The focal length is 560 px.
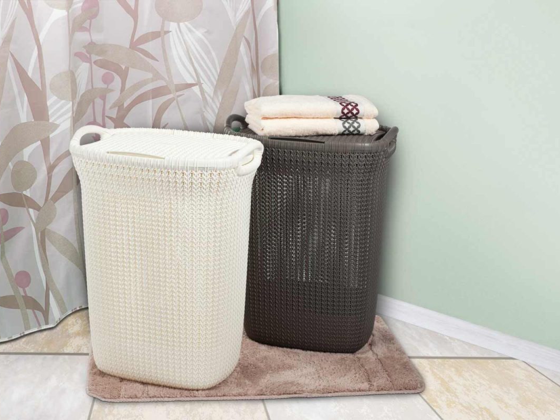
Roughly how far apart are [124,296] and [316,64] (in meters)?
0.81

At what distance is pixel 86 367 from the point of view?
123 cm

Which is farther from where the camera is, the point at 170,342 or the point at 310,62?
the point at 310,62

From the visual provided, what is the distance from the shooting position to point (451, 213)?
139 cm

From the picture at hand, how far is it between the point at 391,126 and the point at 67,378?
0.96 metres

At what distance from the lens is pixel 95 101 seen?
134 centimetres

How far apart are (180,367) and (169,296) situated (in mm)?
157

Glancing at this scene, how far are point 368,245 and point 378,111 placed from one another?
356 mm

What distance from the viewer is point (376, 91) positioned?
1.44m

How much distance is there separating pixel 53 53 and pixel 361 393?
3.22 feet

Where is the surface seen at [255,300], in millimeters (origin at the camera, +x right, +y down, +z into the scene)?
(-59, 214, 1336)

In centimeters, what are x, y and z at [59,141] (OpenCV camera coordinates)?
(-50, -16, 129)

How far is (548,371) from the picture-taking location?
130 cm

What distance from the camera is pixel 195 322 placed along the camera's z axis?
1.10m

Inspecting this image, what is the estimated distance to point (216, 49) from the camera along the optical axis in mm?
1457

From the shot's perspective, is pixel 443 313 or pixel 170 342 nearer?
pixel 170 342

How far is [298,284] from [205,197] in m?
0.37

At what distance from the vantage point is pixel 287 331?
4.37 ft

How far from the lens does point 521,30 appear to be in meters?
1.22

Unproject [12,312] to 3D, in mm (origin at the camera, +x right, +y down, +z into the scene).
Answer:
(-623, 238, 1314)

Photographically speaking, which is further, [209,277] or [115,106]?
[115,106]
